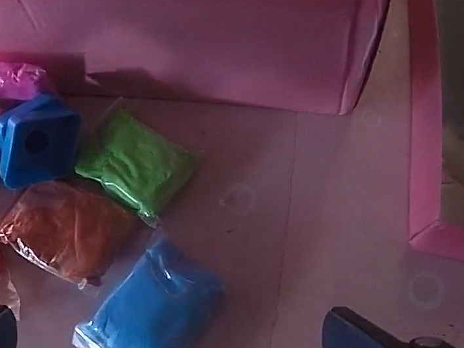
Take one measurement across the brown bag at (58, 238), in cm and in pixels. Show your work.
Real size ≈ 4.2 cm
Edges: (43, 268), (85, 187)
Apparent size = √((85 - 43)² + (268 - 187)²) = 91 px
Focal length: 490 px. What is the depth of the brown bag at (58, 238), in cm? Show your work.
Depth = focal length × real size / apparent size = 490 × 4.2 / 91 = 22.6 cm
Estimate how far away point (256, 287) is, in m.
0.208
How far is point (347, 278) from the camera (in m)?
0.203
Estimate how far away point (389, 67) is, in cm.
23.8
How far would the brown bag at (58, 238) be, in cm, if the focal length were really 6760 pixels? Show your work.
Depth = focal length × real size / apparent size = 6760 × 4.2 / 91 = 312.0 cm
